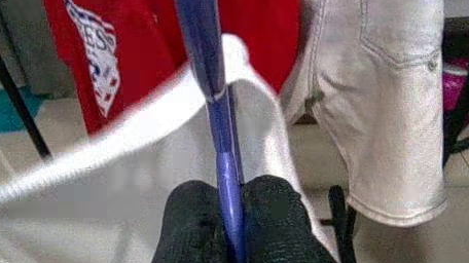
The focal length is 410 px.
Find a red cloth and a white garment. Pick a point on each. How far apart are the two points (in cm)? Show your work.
Red cloth: pixel (110, 42), depth: about 62.4 cm
White garment: pixel (366, 73), depth: about 54.2 cm
Difference across the image: about 36.3 cm
Depth difference = 62.4 - 54.2 = 8.2 cm
Straight-line distance = sqrt(difference across the image^2 + depth difference^2) = sqrt(36.3^2 + 8.2^2) = 37.2 cm
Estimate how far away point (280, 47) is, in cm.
56.9
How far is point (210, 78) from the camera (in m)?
0.078
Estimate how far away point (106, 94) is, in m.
0.720
